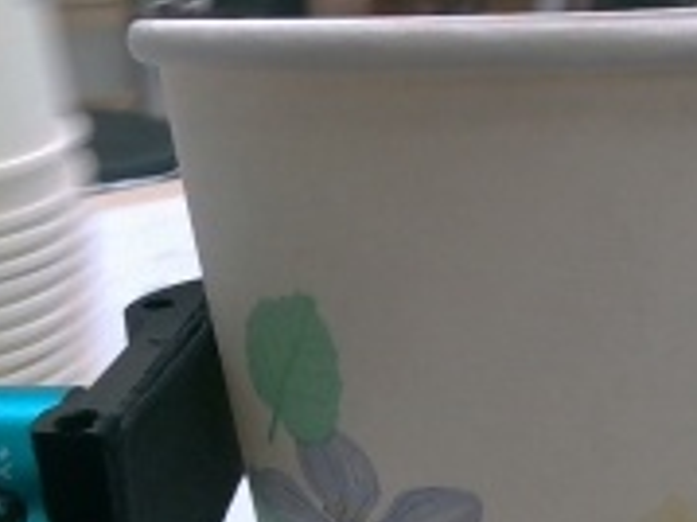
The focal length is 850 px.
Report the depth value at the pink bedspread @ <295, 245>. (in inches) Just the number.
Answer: No pink bedspread visible
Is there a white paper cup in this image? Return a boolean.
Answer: True
